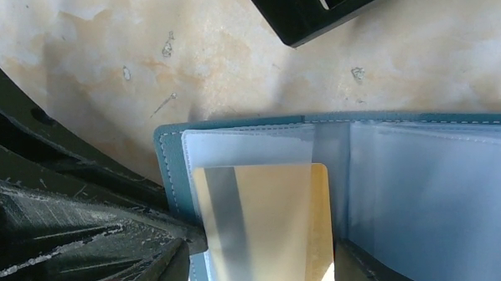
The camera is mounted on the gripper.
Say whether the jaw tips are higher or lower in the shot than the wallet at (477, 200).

Lower.

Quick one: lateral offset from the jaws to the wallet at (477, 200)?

Right by 2.8 inches.

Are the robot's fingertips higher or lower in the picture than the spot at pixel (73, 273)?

Higher.

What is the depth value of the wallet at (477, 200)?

4.7 inches.

